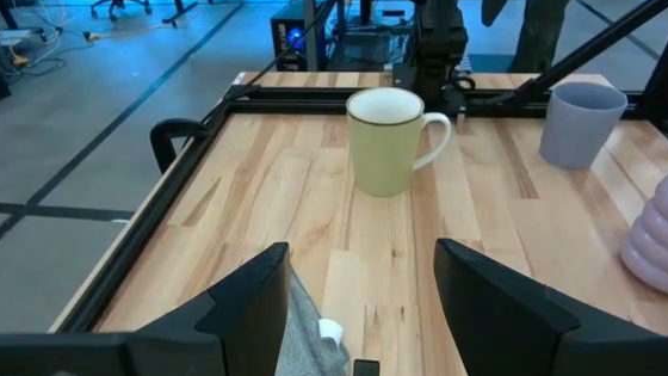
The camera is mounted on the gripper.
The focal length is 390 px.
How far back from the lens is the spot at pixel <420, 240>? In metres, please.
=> 0.462m
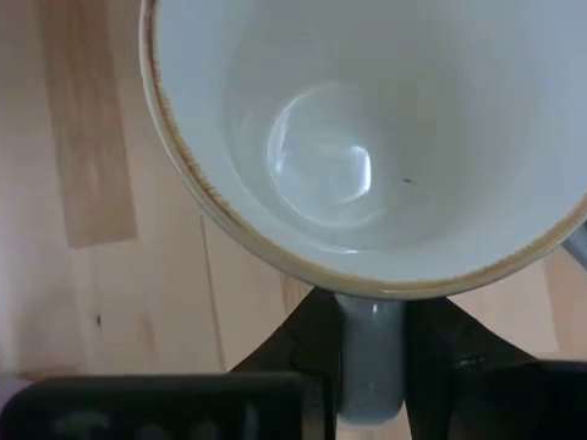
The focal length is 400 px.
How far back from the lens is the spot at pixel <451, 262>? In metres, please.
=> 0.077m
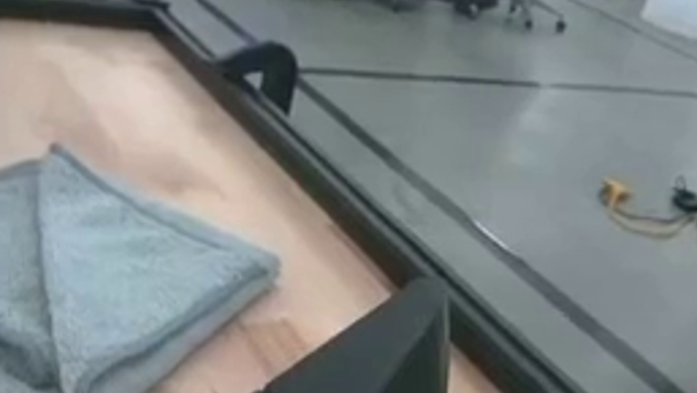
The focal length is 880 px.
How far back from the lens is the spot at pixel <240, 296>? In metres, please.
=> 0.431m
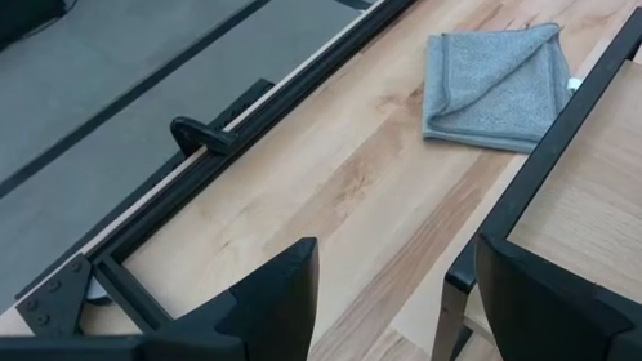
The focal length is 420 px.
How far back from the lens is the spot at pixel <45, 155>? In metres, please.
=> 1.741m
